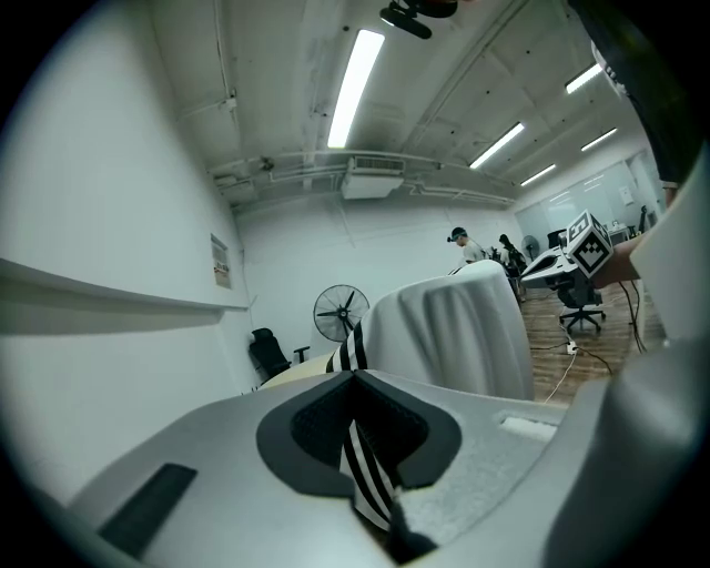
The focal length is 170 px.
Pixel [293, 232] appears at a camera distance of 2.6 metres.
From the viewpoint of this photo, pixel [409, 293] is 0.2 metres away.
From the look of it, pixel [302, 158] is 2.0 metres from the camera.
The distance separating pixel [409, 293] and pixel [342, 172] is roughly 2.9 metres.
